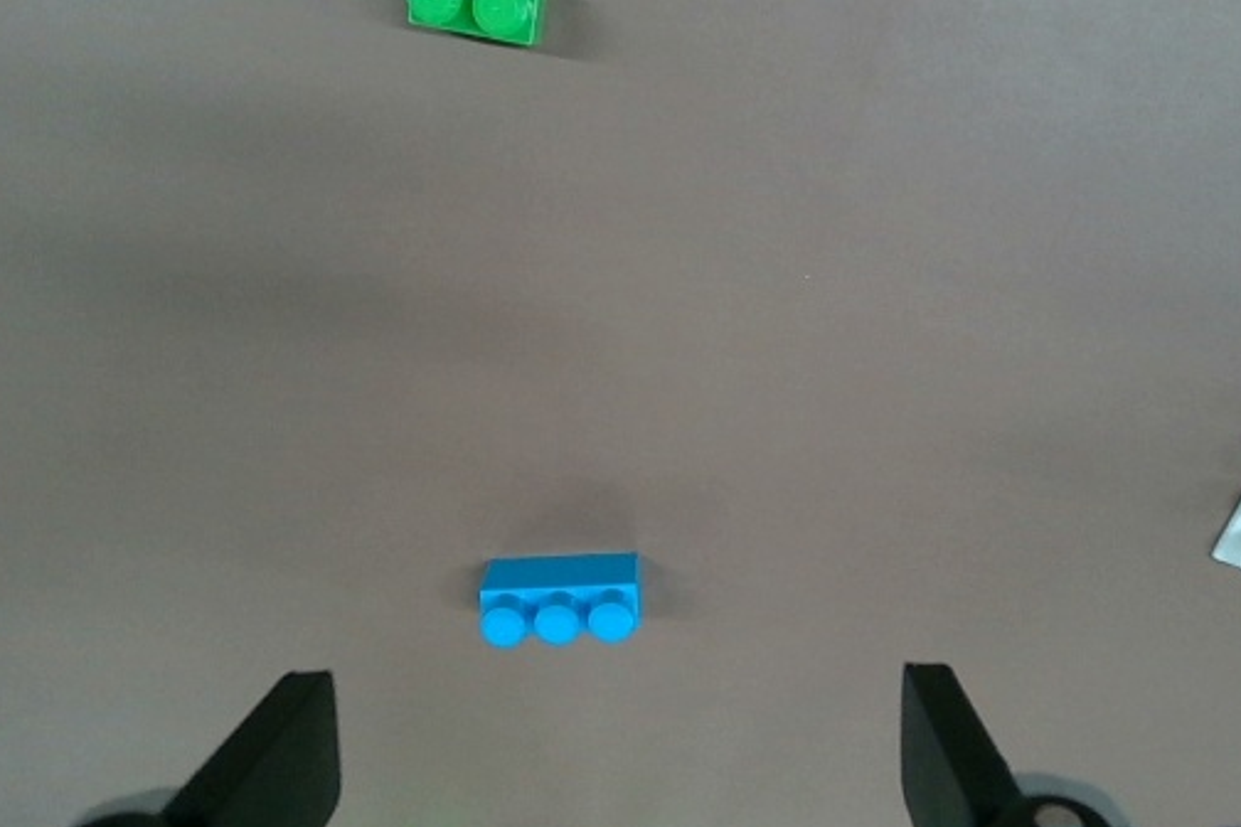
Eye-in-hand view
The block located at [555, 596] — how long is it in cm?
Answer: approximately 9.6 centimetres
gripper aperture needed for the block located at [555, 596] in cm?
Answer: approximately 5.4 centimetres
